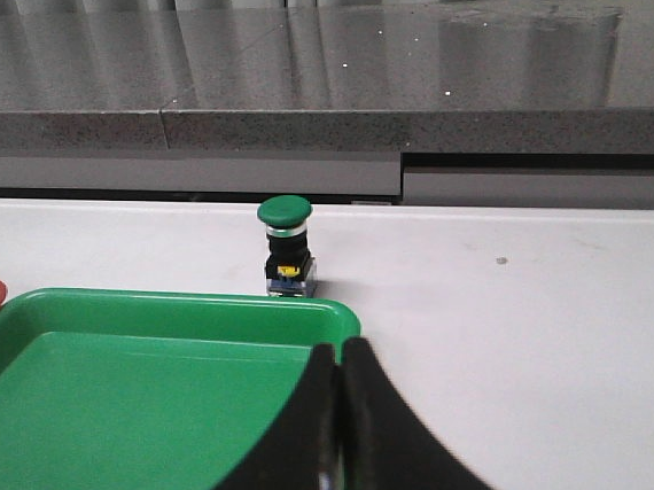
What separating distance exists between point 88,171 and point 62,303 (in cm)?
22.6

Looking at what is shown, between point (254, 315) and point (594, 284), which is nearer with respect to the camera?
point (254, 315)

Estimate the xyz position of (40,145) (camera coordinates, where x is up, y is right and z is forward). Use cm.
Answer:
(9.9, -28.4, 56.7)

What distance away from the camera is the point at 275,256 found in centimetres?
39.9

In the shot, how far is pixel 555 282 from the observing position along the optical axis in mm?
426

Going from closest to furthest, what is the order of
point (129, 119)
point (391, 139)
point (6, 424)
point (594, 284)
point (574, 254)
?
1. point (6, 424)
2. point (594, 284)
3. point (574, 254)
4. point (391, 139)
5. point (129, 119)

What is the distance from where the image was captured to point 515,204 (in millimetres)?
535

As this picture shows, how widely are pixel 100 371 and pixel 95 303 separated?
0.05 meters

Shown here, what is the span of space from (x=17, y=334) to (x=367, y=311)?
242 millimetres

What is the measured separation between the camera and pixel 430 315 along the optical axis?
0.40 m

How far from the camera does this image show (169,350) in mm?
387

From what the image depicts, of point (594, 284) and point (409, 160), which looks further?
point (409, 160)

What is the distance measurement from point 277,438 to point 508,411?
278mm

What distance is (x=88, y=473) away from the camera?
12.05 inches

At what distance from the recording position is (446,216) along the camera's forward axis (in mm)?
524

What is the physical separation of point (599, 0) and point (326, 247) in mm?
741

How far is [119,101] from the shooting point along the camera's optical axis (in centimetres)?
56.6

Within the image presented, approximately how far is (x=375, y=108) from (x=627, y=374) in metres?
0.29

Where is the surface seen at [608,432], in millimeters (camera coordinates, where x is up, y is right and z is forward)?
(-101, 152, 309)

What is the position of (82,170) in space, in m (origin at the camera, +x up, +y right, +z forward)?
(0.077, -0.253, 0.590)

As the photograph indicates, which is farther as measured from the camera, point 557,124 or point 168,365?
point 557,124

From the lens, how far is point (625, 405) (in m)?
0.32

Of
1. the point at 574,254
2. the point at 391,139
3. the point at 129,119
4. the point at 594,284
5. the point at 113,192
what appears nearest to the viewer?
the point at 594,284
